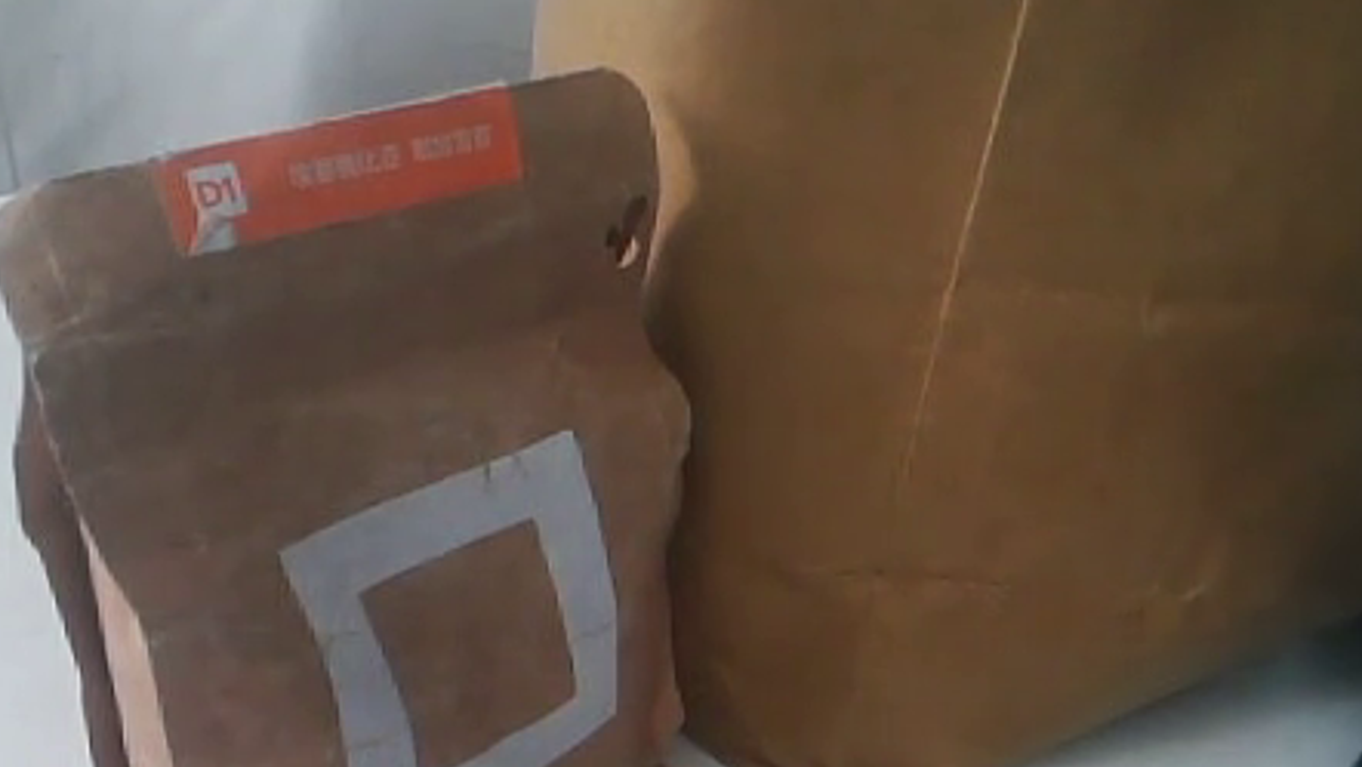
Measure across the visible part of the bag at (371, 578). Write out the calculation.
Physical size ≈ 11.6 cm
Opposite edges: (73, 640), (673, 517)
Size in the image = √((673 - 73)² + (640 - 517)²) = 612 px
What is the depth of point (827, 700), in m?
0.326
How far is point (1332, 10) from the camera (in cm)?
24.6
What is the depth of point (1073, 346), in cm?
27.7
